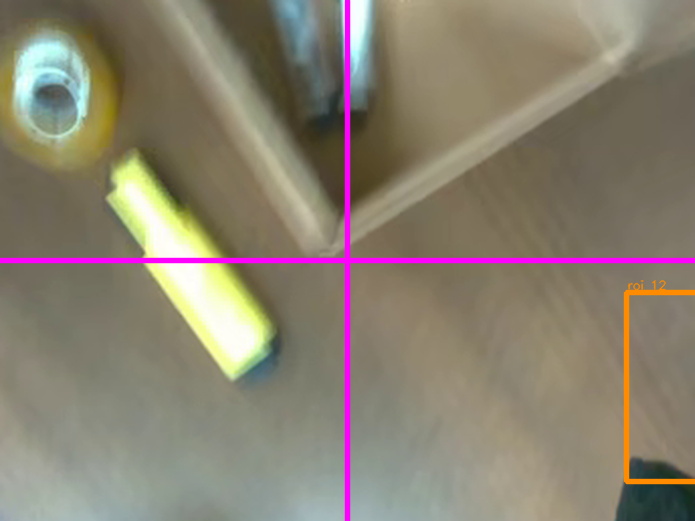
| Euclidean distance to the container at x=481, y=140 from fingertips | 27.6 cm |
